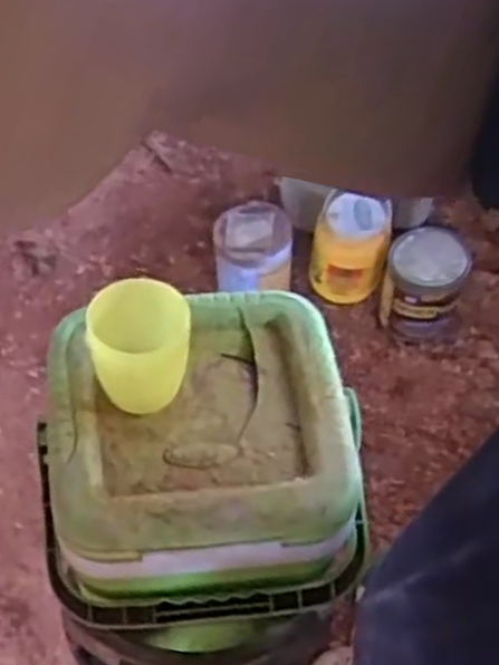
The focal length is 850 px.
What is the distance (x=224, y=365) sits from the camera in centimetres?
81.8

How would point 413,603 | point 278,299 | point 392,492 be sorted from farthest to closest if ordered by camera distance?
point 392,492 → point 278,299 → point 413,603

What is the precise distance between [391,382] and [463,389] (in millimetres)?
164

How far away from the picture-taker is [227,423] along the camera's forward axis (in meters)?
0.765

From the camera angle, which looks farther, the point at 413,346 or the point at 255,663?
the point at 413,346

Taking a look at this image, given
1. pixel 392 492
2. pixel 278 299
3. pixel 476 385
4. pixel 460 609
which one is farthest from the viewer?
pixel 476 385

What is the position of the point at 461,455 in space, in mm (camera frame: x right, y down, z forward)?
(448, 264, 1842)

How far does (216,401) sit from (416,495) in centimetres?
107.7

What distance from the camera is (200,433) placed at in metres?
0.752

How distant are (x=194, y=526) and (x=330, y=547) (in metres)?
0.132

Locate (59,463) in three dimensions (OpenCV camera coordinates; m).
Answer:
(-0.161, 0.111, 0.708)

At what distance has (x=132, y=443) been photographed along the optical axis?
73.8cm

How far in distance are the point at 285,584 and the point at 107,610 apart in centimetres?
16.9

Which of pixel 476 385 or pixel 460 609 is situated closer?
pixel 460 609

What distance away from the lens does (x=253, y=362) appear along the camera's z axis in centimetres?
82.7

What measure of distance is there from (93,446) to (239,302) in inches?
8.40

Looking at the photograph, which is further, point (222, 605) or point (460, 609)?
point (222, 605)

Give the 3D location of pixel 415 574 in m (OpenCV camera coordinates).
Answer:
(0.081, 0.118, 0.414)

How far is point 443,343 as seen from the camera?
2042 millimetres

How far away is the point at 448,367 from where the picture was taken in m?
1.997

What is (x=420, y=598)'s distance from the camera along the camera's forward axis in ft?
1.303

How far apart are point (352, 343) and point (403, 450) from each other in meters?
0.334

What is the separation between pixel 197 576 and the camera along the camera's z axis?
75.2 cm
